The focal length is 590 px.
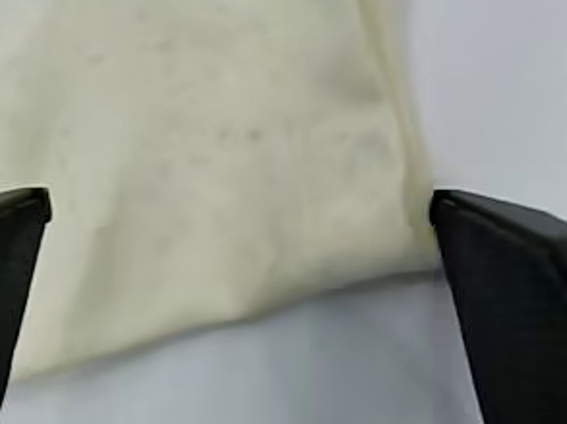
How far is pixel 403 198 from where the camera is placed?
3.96 inches

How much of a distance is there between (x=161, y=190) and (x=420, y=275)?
0.061 meters

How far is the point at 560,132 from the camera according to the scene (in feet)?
0.319

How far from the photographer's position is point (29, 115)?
0.508 ft

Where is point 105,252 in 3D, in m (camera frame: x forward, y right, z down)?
(0.143, -0.044, 0.010)

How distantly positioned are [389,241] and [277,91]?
3.7 cm

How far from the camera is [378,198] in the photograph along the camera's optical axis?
0.101m

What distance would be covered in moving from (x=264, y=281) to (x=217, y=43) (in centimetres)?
5.0

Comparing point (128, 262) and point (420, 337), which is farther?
point (128, 262)

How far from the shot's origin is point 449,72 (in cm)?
10.1

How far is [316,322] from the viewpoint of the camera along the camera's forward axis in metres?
0.118

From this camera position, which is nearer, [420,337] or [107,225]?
[420,337]

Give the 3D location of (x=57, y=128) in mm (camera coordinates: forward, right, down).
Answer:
(150, -60, -22)

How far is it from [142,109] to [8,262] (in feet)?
0.189

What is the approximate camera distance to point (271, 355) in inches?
4.93

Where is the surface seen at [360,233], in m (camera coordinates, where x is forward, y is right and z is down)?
(0.103, 0.013, 0.004)

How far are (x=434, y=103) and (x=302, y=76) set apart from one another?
0.025 meters

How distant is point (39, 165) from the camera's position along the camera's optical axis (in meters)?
0.154

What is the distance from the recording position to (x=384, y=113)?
4.07 inches

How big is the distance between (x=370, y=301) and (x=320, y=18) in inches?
2.08
